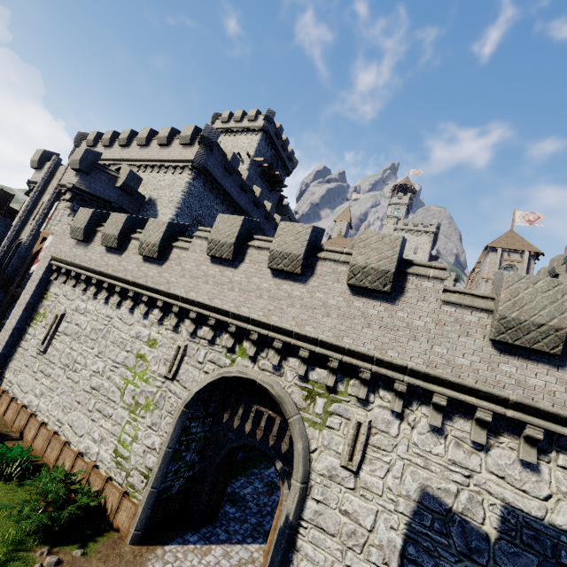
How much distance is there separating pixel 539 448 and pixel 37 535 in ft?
46.3

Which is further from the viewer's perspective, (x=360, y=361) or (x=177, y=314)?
(x=177, y=314)

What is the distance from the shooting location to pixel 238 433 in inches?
480

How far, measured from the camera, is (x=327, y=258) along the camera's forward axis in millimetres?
9867

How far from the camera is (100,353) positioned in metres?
13.3

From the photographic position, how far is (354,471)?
7949 millimetres

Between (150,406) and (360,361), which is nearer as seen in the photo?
(360,361)

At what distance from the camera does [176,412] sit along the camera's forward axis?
10.6 meters

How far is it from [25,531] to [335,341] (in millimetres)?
10830

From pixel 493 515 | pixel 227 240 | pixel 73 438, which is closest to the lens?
pixel 493 515

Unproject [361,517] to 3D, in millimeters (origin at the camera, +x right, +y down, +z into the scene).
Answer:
(2113, 6315, 7641)

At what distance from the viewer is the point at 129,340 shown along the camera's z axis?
12.9 metres

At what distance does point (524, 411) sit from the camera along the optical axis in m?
6.83

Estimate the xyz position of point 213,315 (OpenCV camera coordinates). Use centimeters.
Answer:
(-274, 126, 1105)

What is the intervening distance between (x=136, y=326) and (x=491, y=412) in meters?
13.4

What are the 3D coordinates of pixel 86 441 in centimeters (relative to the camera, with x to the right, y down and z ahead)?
(-831, 667, 1195)

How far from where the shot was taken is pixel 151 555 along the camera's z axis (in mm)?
9484

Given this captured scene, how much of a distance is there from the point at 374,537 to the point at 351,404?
3210mm

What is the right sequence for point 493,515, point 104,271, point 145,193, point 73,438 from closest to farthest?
point 493,515 < point 73,438 < point 104,271 < point 145,193

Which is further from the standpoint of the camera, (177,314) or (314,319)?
(177,314)

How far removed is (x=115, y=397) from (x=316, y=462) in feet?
29.5

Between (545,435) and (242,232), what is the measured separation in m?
10.8

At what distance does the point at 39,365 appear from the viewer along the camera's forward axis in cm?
1467
